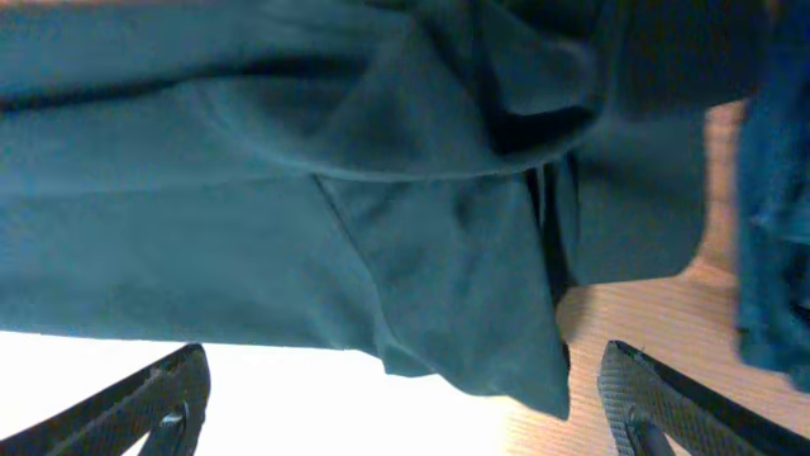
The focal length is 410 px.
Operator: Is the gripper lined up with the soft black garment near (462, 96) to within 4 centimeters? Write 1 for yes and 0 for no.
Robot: 0
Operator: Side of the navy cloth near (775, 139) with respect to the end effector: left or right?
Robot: The answer is right.
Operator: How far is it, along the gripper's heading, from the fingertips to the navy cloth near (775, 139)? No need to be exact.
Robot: Roughly 11 centimeters ahead of the tips.
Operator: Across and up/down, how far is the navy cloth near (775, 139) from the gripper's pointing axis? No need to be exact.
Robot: In the tool frame, pointing the fingers straight at the navy cloth near (775, 139) calls for a shift of 16 centimeters to the right and 3 centimeters up.
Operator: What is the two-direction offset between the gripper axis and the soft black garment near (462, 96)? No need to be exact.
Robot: It's 3 centimeters to the right and 5 centimeters up in the gripper's frame.
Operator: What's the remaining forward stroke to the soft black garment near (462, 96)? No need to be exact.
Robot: 13 centimeters or so.
